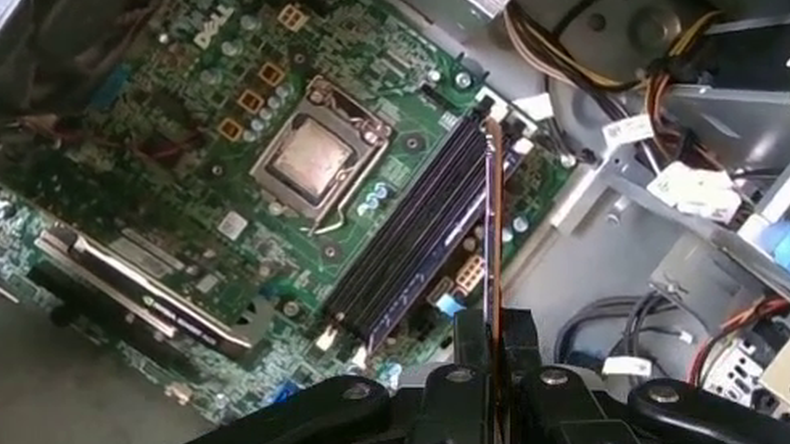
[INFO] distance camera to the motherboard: 13.6 inches
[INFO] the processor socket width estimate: 1.9 inches
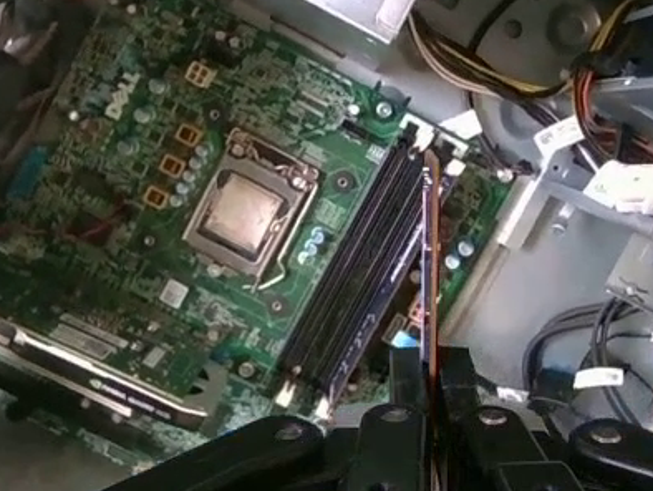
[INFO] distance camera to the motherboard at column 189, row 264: 13.7 inches
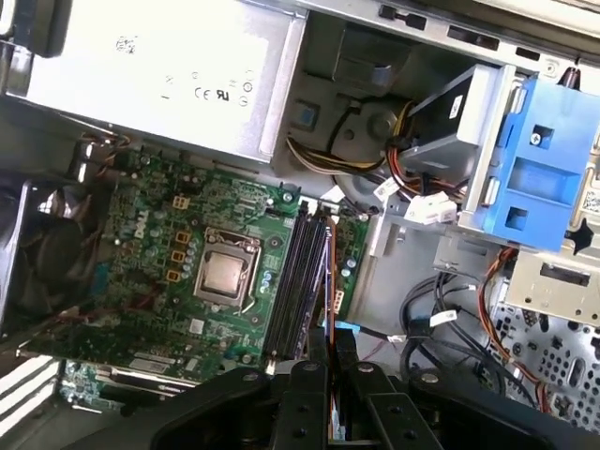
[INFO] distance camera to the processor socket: 13.3 inches
